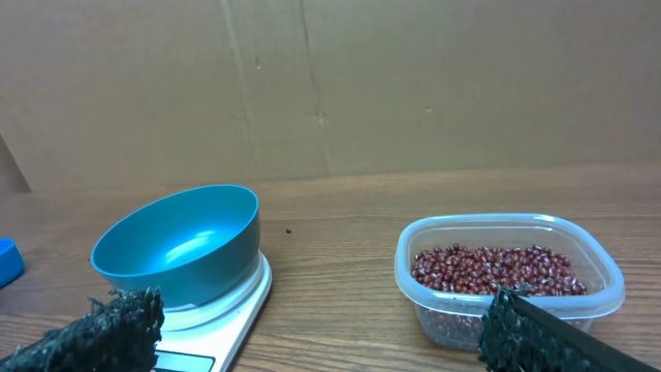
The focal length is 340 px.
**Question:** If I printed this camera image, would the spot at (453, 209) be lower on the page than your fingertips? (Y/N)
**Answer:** N.

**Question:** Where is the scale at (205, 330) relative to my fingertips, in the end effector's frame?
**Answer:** Left by 4.6 in, down by 7.2 in and forward by 6.1 in.

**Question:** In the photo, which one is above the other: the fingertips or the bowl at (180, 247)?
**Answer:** The bowl at (180, 247).

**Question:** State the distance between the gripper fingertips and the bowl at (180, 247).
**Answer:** 14.3 in.

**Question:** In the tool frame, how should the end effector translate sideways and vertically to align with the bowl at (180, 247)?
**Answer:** Left by 7.2 in and down by 6.6 in.

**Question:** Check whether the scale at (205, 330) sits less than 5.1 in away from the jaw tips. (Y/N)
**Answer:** N.

